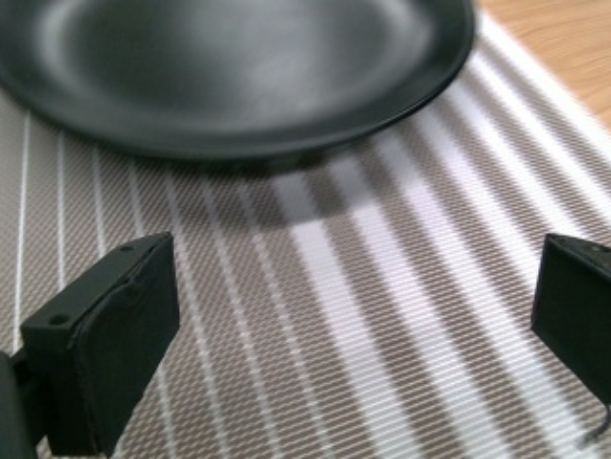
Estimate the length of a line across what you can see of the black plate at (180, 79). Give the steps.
True size ~ 15.8 cm
Opposite edges: (0, 80), (449, 80)
Size in the image = 449 - 0 = 449 px
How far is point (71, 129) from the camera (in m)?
0.133
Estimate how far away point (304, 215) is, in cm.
15.0
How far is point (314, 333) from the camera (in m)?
0.126
